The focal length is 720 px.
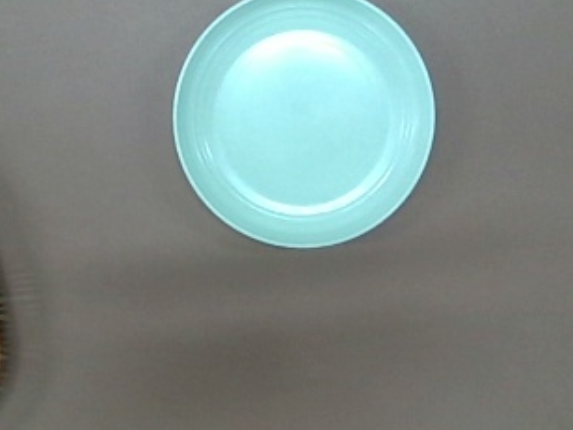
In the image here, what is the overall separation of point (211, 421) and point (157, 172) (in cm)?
21.4

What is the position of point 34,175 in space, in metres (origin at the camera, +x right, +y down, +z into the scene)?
(-0.204, -0.032, 0.571)

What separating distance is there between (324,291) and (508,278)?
0.148 meters

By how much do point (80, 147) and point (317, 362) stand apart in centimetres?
25.9

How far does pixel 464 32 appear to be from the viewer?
558mm

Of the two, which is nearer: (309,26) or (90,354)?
(309,26)

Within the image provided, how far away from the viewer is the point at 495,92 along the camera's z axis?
56.6cm

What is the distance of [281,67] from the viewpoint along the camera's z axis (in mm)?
554

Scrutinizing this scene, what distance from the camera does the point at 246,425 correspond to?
0.610 meters

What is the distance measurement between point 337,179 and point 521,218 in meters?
0.151

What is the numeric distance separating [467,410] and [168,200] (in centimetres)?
30.1

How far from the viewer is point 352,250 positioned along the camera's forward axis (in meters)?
0.586

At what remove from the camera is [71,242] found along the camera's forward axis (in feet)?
1.906

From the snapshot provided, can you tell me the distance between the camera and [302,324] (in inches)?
23.46

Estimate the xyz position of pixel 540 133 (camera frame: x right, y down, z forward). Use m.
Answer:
(0.198, -0.065, 0.572)

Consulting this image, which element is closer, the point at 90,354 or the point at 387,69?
the point at 387,69

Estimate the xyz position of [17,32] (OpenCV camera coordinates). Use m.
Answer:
(-0.212, -0.144, 0.551)

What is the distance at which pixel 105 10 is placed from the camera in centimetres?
54.9

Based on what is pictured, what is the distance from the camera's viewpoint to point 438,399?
608 mm

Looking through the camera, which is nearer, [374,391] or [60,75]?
[60,75]
